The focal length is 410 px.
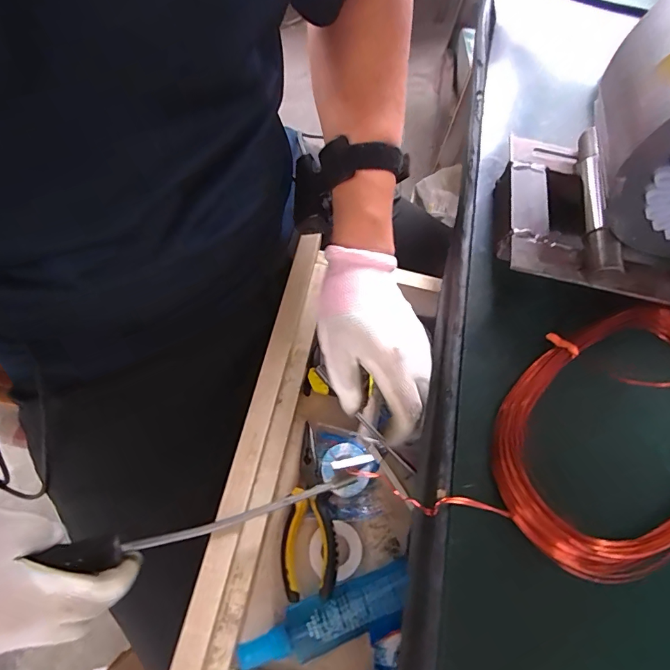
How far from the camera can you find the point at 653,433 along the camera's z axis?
0.284 metres

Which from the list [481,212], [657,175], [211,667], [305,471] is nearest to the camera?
[657,175]

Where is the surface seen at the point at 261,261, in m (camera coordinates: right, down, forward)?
(-0.068, -0.068, 0.380)

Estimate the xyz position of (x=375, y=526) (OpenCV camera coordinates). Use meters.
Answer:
(0.040, 0.189, 0.406)

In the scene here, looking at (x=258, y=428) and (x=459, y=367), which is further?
(x=258, y=428)

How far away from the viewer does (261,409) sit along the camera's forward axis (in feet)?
1.132

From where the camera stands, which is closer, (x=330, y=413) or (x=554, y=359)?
(x=554, y=359)

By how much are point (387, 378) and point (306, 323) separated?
131 millimetres

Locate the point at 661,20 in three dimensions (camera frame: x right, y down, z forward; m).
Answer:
(0.189, -0.182, 0.237)

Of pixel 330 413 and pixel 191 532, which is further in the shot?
pixel 330 413

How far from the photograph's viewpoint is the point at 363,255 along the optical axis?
324mm

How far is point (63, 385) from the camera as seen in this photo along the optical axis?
13.72 inches

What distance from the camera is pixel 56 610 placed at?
23.7 centimetres

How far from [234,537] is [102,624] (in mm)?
771

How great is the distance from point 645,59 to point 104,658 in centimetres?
113.7

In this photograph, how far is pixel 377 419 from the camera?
1.481 feet

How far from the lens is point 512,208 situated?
31.7 centimetres

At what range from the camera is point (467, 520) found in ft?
0.838

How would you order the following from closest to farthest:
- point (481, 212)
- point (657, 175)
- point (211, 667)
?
point (657, 175), point (211, 667), point (481, 212)

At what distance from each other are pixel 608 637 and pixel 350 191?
0.339 metres

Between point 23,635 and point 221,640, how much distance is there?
0.126m

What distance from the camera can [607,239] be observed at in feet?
0.950

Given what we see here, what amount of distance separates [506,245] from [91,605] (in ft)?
1.221
